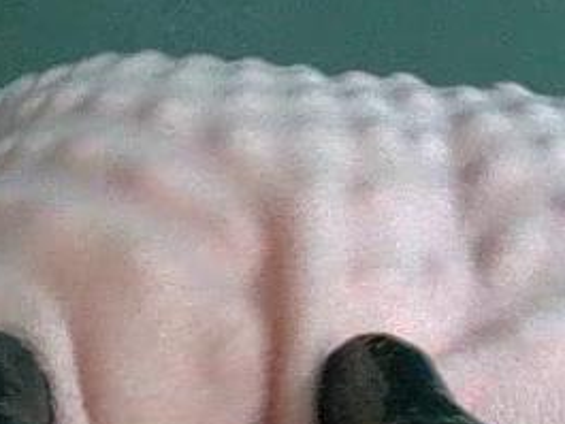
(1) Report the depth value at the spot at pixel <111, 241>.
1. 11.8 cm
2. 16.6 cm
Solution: 1. 11.8 cm
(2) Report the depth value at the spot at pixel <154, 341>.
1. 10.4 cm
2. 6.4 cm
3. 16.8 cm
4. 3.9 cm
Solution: 1. 10.4 cm
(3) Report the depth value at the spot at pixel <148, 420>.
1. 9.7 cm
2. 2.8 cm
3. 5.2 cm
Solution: 1. 9.7 cm
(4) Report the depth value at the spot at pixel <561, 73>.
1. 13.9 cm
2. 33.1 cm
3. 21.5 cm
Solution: 2. 33.1 cm
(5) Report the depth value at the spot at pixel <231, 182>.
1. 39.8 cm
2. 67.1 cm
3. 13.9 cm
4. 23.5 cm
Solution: 3. 13.9 cm
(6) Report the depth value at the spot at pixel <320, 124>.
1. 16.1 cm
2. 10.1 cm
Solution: 1. 16.1 cm
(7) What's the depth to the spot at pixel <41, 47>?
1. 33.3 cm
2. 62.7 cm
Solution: 1. 33.3 cm
